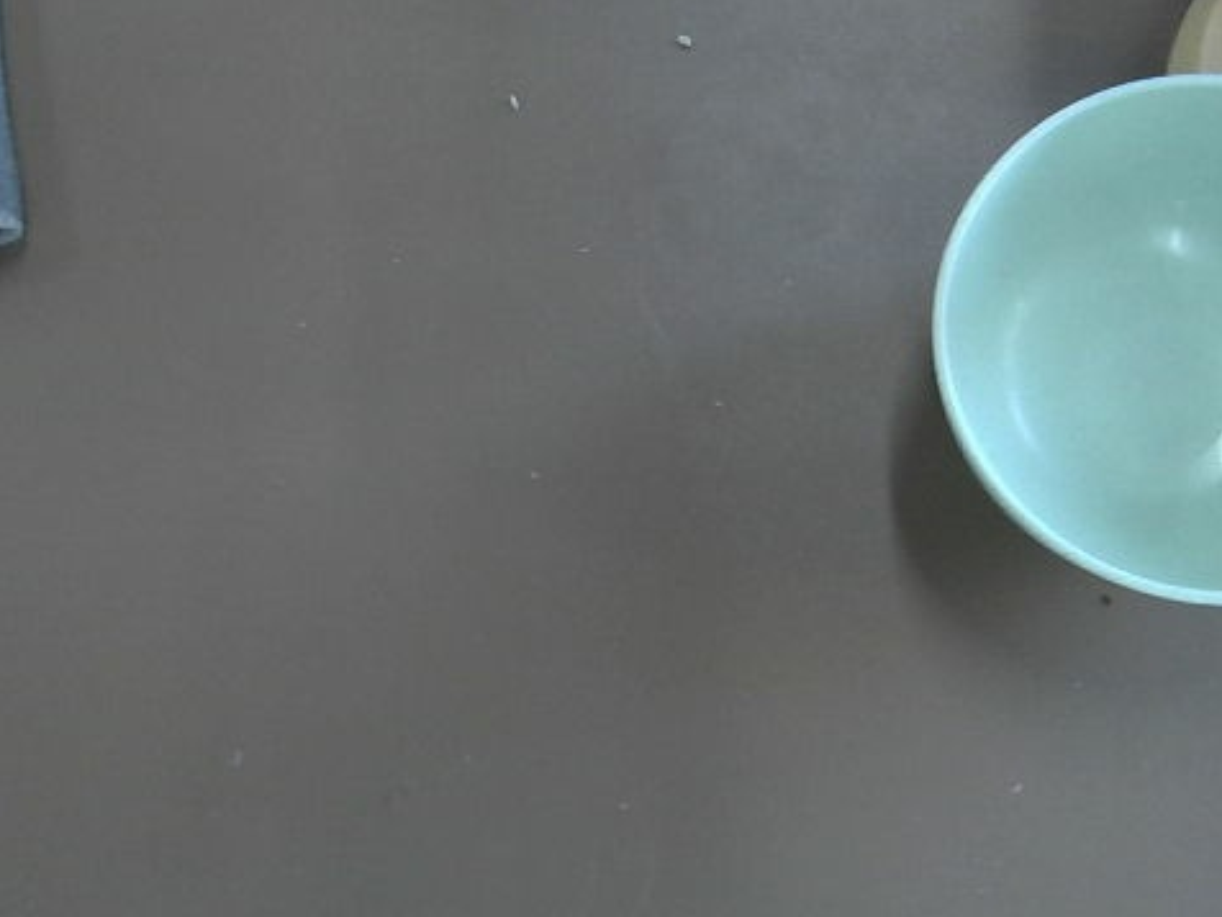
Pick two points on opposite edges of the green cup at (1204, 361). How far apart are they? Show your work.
Physical size ≈ 13.3 cm
Opposite edges: (1204, 75), (1204, 602)
Size in pixels = 602 − 75 = 527 px
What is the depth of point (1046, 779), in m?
0.331
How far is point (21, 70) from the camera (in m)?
0.389
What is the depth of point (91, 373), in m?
0.371
